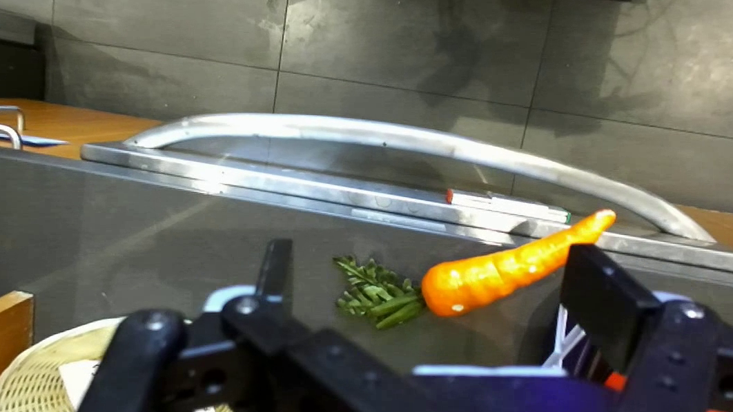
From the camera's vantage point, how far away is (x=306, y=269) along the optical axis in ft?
1.361

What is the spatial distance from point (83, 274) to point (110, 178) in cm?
9.4

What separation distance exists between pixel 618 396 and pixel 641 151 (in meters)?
1.317

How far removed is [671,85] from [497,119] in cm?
39.0

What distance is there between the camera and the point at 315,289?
0.418 m

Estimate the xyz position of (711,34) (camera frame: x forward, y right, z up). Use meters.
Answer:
(1.176, 0.767, 0.382)

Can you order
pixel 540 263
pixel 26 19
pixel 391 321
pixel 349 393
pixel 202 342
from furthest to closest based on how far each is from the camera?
pixel 26 19 > pixel 391 321 > pixel 540 263 > pixel 202 342 > pixel 349 393

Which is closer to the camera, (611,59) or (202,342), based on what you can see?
(202,342)

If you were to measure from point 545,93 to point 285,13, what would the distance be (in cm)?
66.4

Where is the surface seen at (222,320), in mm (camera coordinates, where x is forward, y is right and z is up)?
(110, -32, -25)

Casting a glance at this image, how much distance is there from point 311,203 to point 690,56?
3.745 feet

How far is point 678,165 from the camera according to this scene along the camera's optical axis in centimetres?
123.9

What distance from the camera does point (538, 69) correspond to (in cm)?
122.2

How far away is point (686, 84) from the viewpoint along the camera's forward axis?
47.26 inches

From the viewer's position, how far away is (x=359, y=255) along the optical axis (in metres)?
0.408

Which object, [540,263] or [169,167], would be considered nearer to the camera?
[540,263]

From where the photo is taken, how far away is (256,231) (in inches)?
16.23

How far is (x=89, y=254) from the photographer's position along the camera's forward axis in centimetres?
42.9

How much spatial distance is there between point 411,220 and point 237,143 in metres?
0.198

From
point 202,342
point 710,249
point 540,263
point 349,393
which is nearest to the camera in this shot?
point 349,393

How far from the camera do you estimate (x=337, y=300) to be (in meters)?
0.416

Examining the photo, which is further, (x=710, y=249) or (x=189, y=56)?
(x=189, y=56)

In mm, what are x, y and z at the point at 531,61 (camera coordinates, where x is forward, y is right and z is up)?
(1220, 388, 341)
